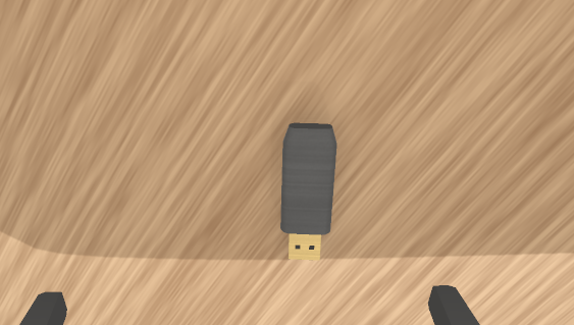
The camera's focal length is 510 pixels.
Give me the depth of the plug at (307, 186). I need it in cm. Digits only.
Answer:
17.9
Give me the depth of the spot at (550, 240). I need it in cm. Digits only.
Answer:
19.3
Give me the depth of the spot at (386, 153). I need it in cm. Digits only.
Answer:
18.1
